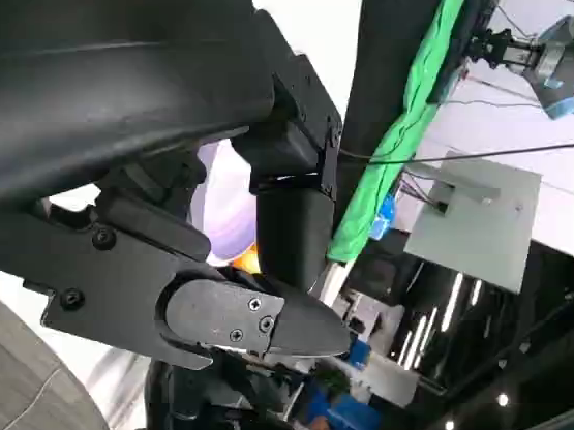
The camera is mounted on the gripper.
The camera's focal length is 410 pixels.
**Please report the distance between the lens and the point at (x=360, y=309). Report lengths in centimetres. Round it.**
597 centimetres

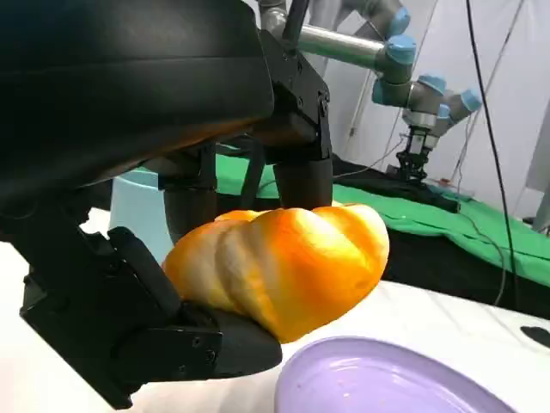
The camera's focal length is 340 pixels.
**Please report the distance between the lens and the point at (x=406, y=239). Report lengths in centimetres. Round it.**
54 centimetres

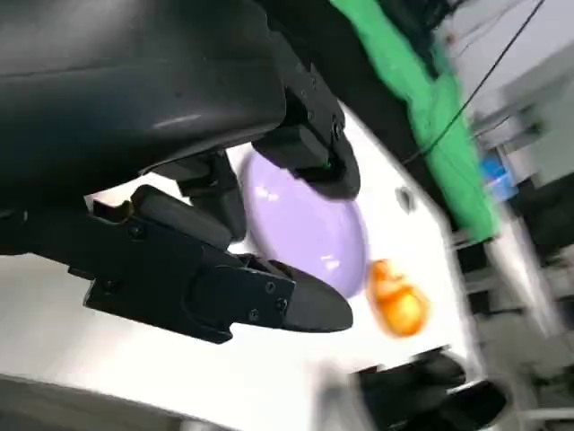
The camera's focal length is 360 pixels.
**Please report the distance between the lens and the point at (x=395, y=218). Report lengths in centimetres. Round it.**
63 centimetres

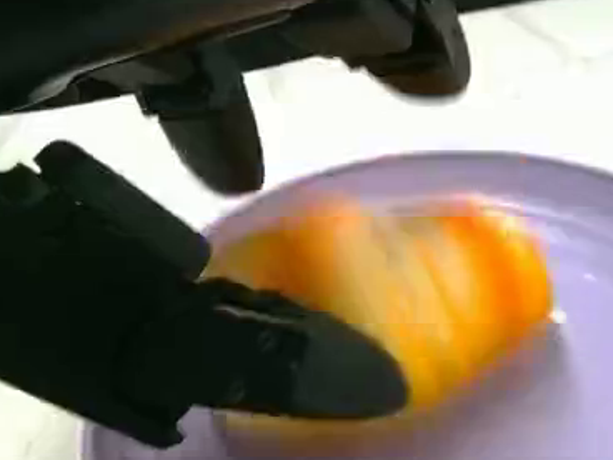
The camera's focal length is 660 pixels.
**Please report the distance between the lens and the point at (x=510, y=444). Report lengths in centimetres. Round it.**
18 centimetres

